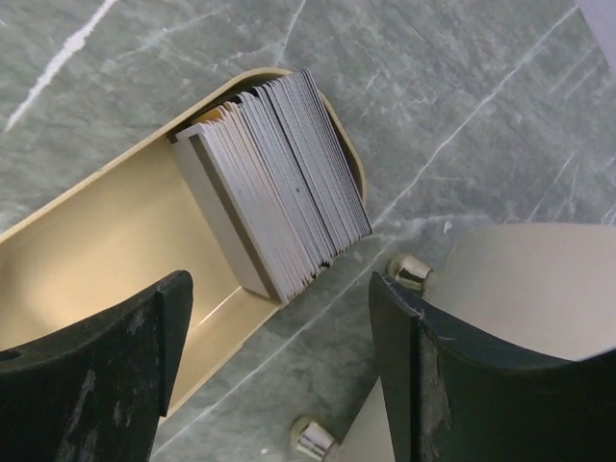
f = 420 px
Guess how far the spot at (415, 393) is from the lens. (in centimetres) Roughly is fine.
9 cm

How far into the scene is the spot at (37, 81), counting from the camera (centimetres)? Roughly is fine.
18 cm

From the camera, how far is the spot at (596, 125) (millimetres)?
422 mm

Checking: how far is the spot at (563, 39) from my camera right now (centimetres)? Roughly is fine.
38 cm

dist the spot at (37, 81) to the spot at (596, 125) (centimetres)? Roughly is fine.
48 cm

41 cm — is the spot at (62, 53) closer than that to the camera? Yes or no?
Yes

